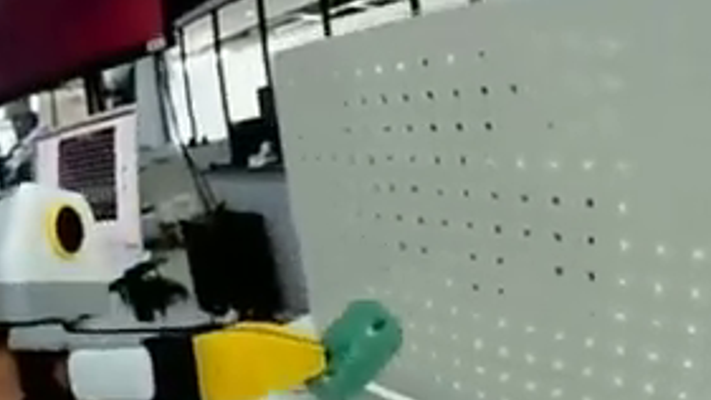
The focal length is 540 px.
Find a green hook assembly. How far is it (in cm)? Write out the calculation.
Location: (360, 348)
Opposite edges: (315, 393), (388, 313)
Size in the image = sqrt((388 - 315)^2 + (393 - 313)^2) = 108 px
True size ≈ 4.1 cm
Depth = focal length * true size / size in the image = 540 * 4.1 / 108 = 20.5 cm
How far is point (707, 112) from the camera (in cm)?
26.6
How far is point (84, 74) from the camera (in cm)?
68.3
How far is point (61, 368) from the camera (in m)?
0.174
